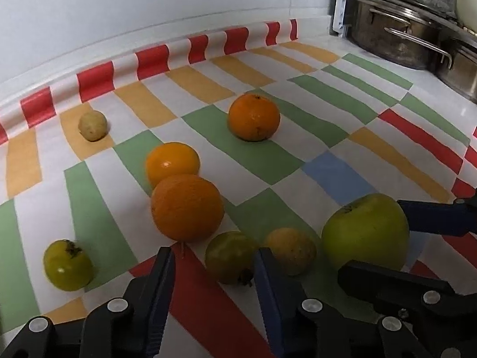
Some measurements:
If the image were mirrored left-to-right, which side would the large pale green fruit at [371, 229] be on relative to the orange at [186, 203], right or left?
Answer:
left
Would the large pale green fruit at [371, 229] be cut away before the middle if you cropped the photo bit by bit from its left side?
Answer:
no
